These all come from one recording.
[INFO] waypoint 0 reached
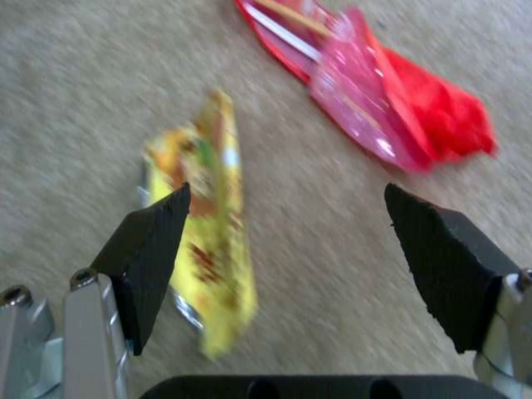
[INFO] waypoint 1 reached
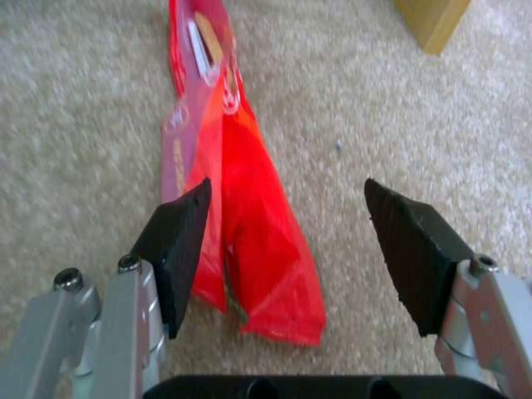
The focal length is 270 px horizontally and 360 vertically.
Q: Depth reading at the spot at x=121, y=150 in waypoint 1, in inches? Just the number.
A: 6.4
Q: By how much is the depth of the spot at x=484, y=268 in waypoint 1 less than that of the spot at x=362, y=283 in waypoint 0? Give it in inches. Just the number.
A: 3.6
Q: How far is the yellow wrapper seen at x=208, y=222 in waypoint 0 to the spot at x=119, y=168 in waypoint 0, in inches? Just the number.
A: 2.8
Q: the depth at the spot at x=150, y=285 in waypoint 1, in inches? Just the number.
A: 3.0
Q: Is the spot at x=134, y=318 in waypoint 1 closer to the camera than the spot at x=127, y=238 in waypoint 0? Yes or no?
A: yes
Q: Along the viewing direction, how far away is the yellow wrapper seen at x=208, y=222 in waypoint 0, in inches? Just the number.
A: 6.2
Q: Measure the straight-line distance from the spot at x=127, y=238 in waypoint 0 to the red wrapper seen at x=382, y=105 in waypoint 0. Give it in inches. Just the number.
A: 6.7
